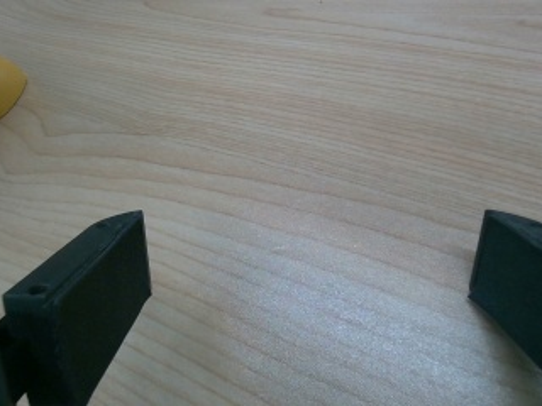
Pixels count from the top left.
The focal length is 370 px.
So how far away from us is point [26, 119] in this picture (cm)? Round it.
19 centimeters
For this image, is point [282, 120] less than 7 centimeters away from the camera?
no
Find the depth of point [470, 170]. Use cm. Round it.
12 centimeters
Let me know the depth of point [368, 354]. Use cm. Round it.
10 centimeters
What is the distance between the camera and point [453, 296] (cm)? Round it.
10 centimeters
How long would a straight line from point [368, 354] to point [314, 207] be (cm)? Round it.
5 centimeters
